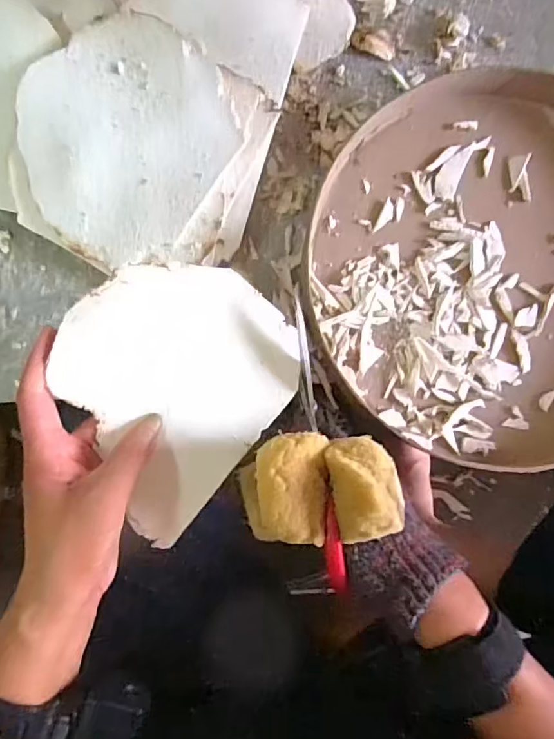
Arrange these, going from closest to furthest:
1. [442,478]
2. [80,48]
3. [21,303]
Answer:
[80,48]
[21,303]
[442,478]

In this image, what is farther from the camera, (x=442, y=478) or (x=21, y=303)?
(x=442, y=478)

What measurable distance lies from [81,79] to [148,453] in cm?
27.9

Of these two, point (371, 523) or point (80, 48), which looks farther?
point (80, 48)

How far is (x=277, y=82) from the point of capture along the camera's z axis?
38.6cm

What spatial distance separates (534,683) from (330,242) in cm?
32.0

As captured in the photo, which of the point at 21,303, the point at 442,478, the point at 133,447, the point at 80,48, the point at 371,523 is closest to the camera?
the point at 371,523

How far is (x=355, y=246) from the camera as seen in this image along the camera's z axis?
423 millimetres

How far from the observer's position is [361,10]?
45.8 cm

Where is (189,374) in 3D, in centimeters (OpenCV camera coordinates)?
(-5.6, 0.3, 33.2)

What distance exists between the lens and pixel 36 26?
38.3 centimetres

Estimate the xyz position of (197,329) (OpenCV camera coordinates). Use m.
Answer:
(-0.051, -0.026, 0.335)

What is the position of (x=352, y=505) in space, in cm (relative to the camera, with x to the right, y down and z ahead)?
(3.9, 7.1, 27.1)

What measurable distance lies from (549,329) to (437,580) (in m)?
0.244

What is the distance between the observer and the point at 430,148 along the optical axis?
427 millimetres

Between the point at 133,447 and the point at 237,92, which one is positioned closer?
the point at 133,447

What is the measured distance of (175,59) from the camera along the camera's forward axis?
0.374m

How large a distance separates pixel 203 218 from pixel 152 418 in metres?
0.167

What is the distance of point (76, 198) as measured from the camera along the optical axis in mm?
401

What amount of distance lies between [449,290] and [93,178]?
11.59 inches

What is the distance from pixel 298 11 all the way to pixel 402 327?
24.8 cm

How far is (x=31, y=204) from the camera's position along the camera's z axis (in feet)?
1.343

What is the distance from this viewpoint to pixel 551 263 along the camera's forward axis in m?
0.428
